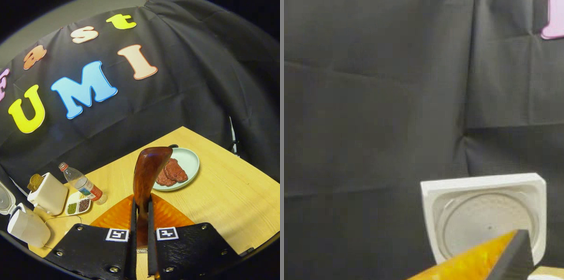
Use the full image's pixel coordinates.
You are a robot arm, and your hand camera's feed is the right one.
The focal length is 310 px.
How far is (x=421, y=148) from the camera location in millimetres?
1184

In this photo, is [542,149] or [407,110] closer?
[542,149]

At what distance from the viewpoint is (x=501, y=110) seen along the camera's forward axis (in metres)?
1.146

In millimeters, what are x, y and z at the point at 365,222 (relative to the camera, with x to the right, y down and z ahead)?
(-232, 313, 1011)

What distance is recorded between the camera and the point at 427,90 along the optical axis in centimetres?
121.1

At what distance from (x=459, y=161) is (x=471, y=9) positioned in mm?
839

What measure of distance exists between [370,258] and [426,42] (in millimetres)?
956

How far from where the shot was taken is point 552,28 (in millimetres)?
1031

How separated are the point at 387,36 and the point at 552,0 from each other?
70.8cm

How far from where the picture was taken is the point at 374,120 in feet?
3.483

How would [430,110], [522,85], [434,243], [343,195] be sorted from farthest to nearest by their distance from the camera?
1. [430,110]
2. [522,85]
3. [343,195]
4. [434,243]

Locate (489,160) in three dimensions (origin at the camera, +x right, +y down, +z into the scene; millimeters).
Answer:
(255, 90, 1158)

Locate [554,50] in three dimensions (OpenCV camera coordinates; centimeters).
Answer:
(48.1, -38.9, 101.3)

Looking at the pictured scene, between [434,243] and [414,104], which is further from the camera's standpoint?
[414,104]

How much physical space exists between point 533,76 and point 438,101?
1.346 ft

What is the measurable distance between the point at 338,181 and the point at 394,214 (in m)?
0.252

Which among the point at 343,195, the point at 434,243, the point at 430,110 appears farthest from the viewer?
the point at 430,110

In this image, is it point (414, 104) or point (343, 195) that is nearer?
point (343, 195)

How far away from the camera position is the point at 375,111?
1.065m

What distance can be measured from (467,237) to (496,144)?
0.644 m

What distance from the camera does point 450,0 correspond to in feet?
4.208

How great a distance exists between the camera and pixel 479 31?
1320 millimetres

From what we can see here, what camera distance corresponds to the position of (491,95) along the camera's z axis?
46.98 inches
